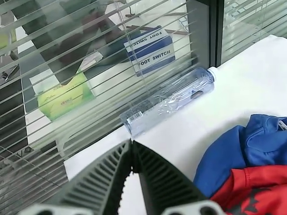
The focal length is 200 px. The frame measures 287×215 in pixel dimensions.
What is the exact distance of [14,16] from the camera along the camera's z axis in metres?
0.271

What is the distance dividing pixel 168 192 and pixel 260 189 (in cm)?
21.7

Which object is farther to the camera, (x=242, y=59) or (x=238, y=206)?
(x=242, y=59)

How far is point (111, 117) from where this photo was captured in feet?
1.567

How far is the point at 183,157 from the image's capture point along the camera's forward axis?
0.381 metres

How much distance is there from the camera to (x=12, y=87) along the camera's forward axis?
33.9 centimetres

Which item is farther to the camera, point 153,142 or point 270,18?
point 270,18

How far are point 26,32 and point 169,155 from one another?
0.311 m

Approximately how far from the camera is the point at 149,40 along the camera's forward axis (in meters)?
0.431

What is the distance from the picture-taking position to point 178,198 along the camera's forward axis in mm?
83

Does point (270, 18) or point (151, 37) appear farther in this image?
point (270, 18)

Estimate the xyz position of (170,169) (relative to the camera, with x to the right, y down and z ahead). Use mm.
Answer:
(13, 30, 99)

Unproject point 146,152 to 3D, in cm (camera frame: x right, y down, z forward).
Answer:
(0.2, 2.5, 11.6)

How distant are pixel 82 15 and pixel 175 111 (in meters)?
0.255

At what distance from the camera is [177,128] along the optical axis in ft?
1.375

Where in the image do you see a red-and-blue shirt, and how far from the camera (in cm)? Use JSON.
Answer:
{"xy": [251, 175], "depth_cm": 27.0}

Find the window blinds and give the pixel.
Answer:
(68, 67)

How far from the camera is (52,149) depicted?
46.3 centimetres

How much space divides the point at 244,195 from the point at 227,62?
0.334 m
